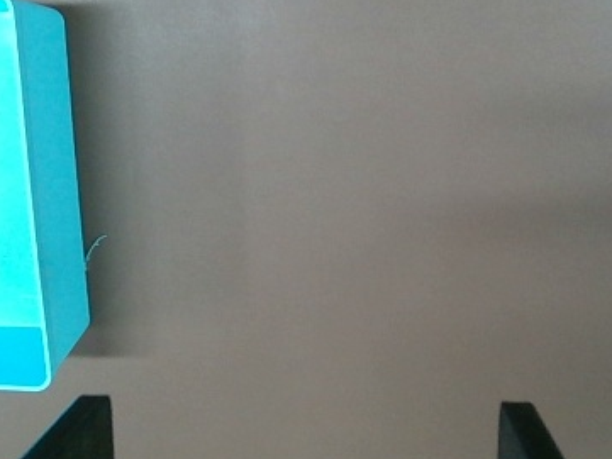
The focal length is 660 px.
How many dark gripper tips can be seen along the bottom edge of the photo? There are two dark gripper tips along the bottom edge.
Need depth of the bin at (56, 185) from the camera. 0.575m.
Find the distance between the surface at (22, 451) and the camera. 0.707m.
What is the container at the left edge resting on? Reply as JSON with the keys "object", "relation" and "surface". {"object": "blue-green container", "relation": "on", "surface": "plain grey-brown surface"}
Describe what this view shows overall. The view looks down on a plain, grey-brown surface that is mostly empty. A bright blue-green open container is partly in view at the left edge, with a shadow beside it. Dark tips of the gripper poke in at the bottom.
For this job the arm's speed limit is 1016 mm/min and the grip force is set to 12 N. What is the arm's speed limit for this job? 1016 mm/min
